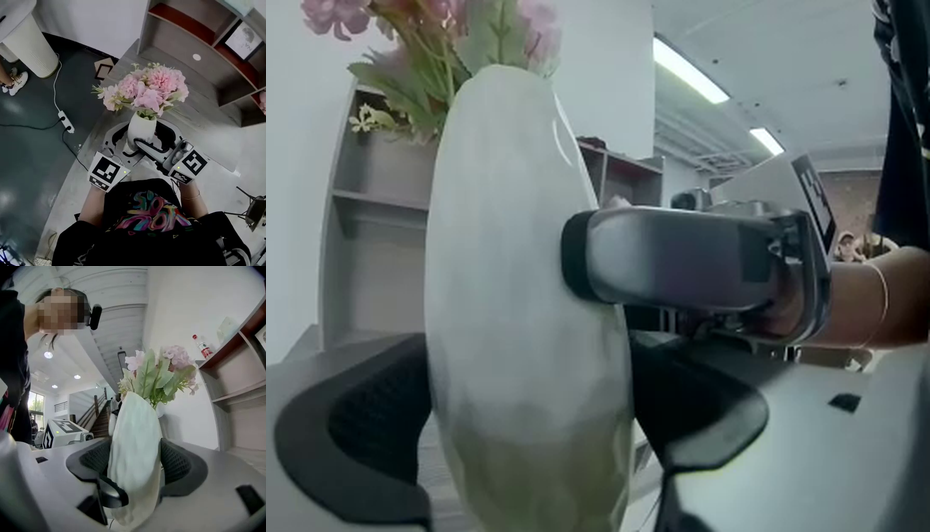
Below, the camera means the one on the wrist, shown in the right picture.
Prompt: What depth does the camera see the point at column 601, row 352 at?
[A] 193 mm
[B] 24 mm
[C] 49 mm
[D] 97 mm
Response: [D] 97 mm

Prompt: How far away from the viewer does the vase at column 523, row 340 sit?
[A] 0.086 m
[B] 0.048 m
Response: [A] 0.086 m

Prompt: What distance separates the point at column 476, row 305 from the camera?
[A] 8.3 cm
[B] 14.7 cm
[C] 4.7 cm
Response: [A] 8.3 cm

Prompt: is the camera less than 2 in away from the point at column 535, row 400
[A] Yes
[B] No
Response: [B] No

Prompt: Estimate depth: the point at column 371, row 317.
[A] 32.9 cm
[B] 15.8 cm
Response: [A] 32.9 cm

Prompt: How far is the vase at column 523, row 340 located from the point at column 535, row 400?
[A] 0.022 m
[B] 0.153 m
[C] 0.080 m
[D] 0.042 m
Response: [A] 0.022 m

